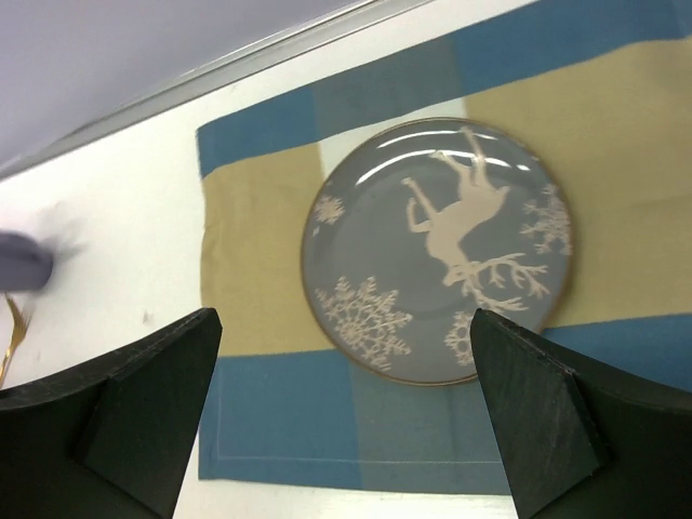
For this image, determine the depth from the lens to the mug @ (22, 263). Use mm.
513 mm, roughly.

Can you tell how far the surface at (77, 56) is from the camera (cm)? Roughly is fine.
48 cm or so.

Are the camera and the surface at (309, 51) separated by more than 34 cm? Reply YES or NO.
YES

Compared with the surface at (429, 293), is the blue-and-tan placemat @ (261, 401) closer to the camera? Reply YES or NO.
NO

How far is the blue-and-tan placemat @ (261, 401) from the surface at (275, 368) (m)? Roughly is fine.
approx 0.03 m

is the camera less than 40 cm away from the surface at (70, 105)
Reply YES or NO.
NO

